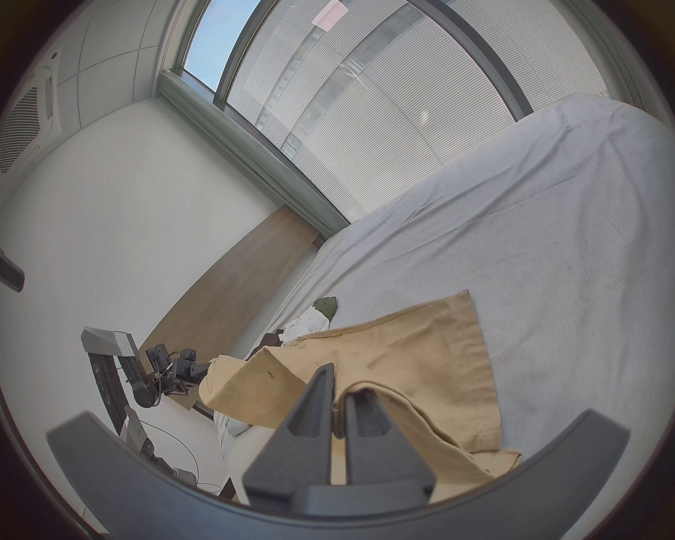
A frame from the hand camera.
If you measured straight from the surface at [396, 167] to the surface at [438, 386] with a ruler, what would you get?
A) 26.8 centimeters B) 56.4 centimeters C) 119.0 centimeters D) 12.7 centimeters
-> C
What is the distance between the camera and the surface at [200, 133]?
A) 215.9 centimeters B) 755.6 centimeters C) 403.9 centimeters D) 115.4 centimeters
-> D
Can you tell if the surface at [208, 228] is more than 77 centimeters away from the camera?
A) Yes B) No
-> A
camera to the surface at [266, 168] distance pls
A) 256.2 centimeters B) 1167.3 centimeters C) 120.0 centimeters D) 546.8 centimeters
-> C
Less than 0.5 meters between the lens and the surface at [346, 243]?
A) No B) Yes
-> A
